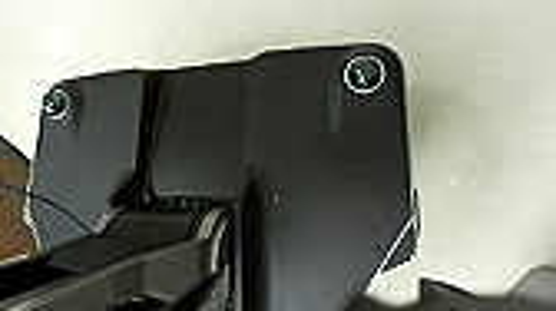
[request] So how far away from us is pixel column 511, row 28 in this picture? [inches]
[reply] approx. 24.6 in
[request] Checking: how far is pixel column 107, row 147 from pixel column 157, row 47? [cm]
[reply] approx. 42.1 cm
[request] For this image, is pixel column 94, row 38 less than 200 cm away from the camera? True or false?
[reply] true
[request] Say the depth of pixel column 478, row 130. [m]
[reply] approx. 0.628 m
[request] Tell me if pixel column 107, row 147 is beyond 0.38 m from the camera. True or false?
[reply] true
